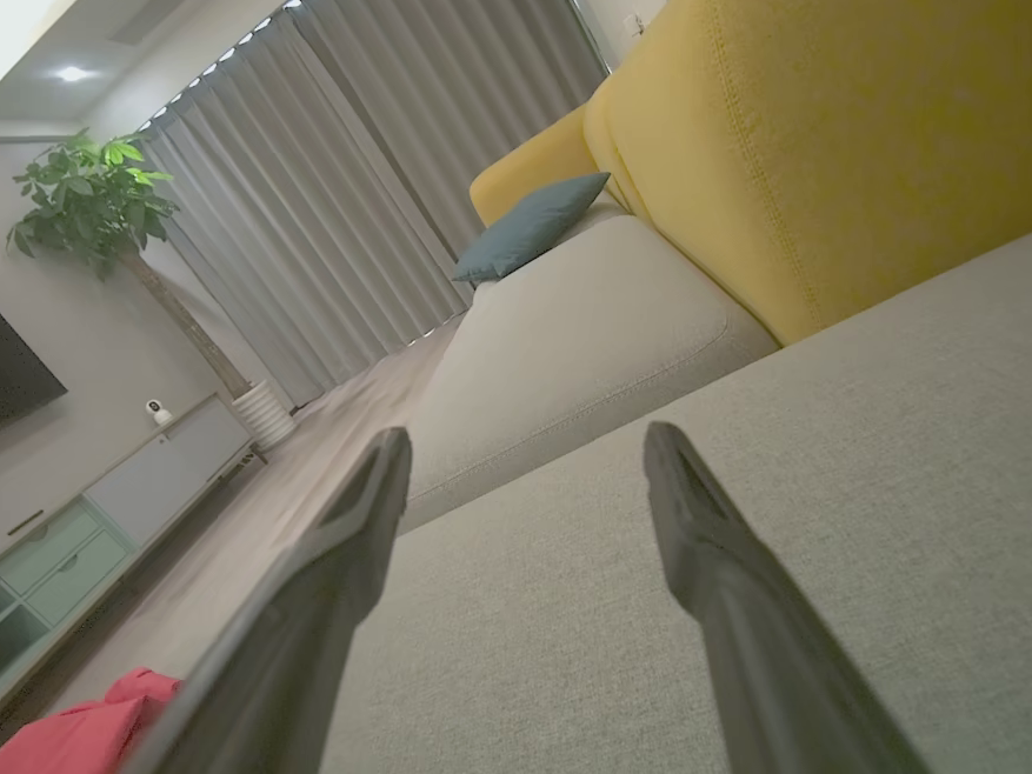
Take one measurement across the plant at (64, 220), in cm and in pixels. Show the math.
Actual size ≈ 77.9 cm
Edges: (19, 250), (148, 167)
Size in pixels = √((148 - 19)² + (250 - 167)²) = 153 px
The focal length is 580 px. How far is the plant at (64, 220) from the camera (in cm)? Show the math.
Depth = focal length × actual size / size in pixels = 580 × 77.9 / 153 = 295.3 cm
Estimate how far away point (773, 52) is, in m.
0.47
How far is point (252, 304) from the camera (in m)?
4.04
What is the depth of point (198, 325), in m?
3.49
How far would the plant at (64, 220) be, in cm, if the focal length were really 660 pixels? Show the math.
Depth = focal length × actual size / size in pixels = 660 × 77.9 / 153 = 336.0 cm
